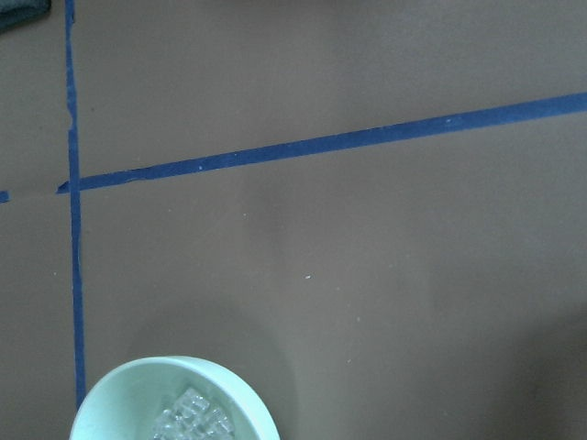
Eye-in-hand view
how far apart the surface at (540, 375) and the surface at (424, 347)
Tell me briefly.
Roughly 6.1 centimetres.
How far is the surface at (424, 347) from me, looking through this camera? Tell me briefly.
Roughly 24.8 centimetres.
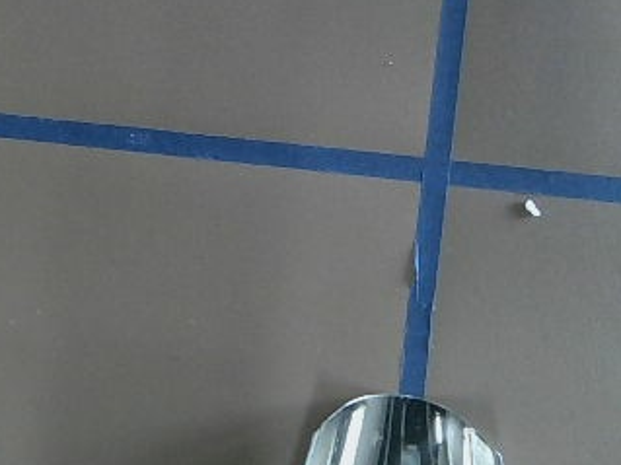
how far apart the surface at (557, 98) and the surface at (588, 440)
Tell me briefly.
Roughly 13.4 centimetres.
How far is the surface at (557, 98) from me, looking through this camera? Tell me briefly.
Roughly 35.9 centimetres.
